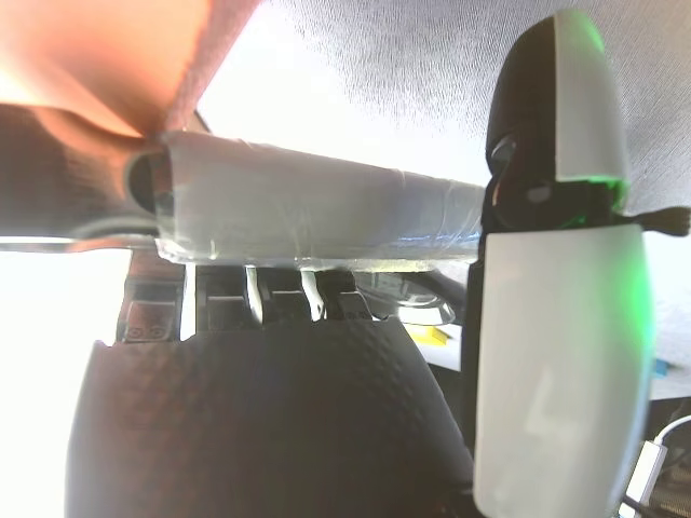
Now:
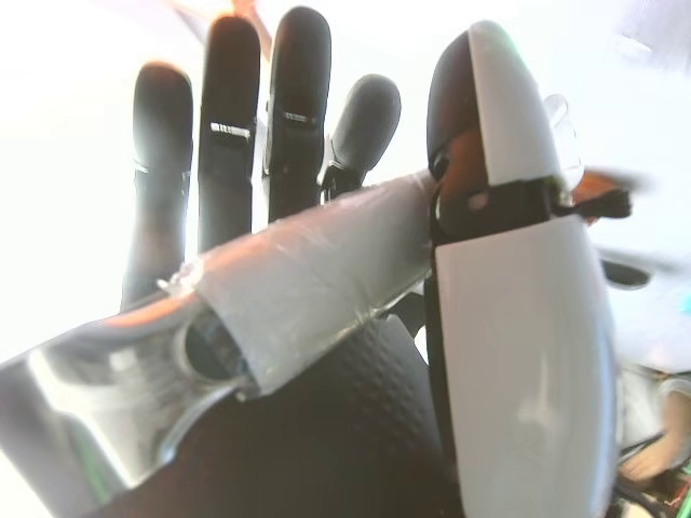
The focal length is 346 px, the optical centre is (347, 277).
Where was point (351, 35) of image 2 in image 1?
[305, 142]
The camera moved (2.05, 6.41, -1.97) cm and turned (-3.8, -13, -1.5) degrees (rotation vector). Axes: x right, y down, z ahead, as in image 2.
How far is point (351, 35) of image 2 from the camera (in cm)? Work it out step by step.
Same point in image 1: (305, 142)
Lens distortion: too large to triangulate
Estimated depth ≈ 21.9 cm
